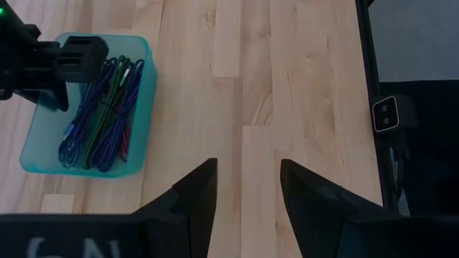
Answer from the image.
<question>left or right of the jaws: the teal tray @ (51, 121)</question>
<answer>left</answer>
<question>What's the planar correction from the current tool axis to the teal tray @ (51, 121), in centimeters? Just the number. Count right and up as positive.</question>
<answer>-27.3, -4.6</answer>
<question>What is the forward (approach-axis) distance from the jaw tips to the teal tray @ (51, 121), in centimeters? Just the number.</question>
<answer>22.3</answer>
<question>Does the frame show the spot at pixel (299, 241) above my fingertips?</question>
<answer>no</answer>
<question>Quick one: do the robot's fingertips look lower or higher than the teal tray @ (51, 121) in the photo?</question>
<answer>lower</answer>
